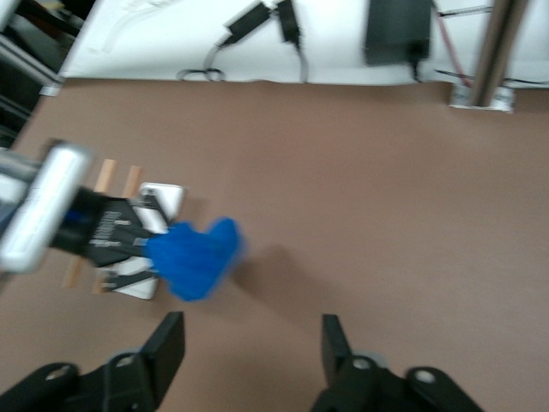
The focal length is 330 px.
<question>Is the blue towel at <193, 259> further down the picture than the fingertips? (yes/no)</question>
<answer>No.</answer>
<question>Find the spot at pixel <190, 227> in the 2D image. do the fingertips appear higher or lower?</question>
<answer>The fingertips are lower in the 2D image.</answer>
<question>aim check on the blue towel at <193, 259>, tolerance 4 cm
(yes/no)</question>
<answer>No.</answer>
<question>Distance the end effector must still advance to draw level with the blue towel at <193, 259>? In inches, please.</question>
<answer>Along where the gripper points, the separation between its tips and the blue towel at <193, 259> is 7.1 in.</answer>
